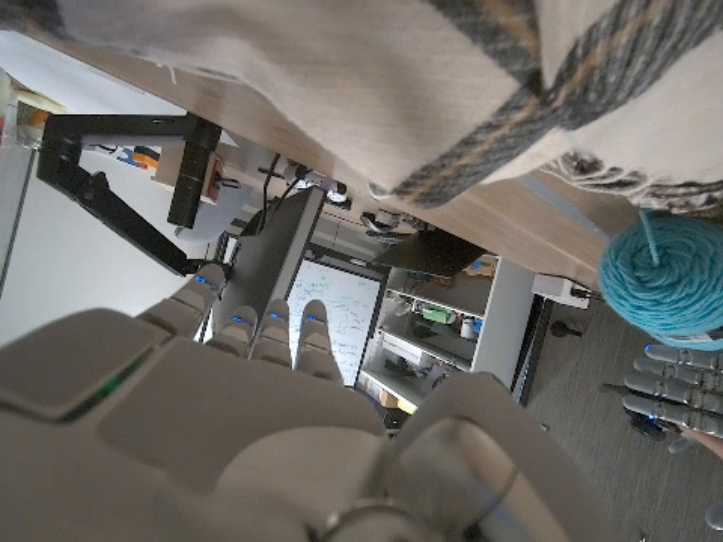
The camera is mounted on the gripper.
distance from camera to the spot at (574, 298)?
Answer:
Approximately 0.852 m.
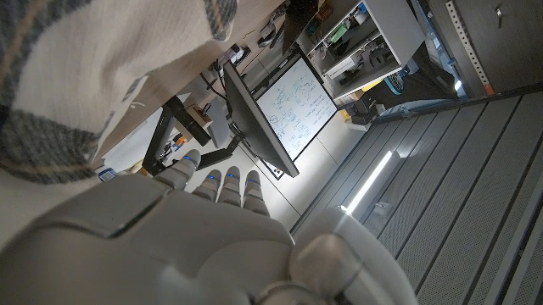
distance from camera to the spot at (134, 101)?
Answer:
Approximately 0.344 m.
